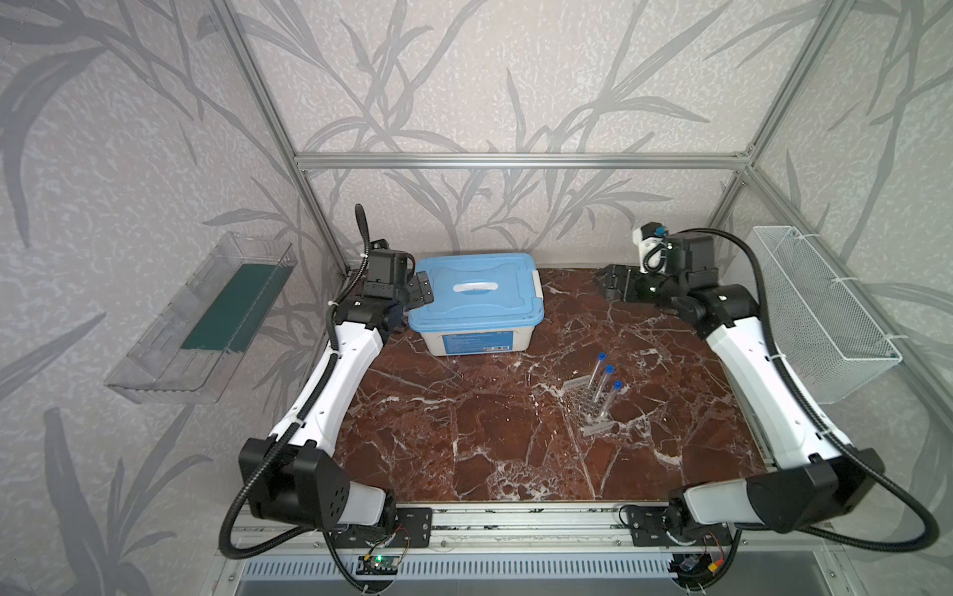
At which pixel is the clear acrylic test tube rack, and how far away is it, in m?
(594, 417), 0.899 m
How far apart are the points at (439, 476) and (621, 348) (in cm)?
59.0
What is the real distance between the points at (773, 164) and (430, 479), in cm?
112.7
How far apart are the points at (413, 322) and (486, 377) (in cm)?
25.6
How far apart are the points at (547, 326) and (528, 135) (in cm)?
52.8
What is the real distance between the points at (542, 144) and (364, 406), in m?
0.817
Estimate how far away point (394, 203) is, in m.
1.092
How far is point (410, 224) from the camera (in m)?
1.150
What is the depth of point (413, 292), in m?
0.738
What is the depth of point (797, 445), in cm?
41.2
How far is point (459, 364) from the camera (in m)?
1.005
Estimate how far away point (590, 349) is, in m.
1.035
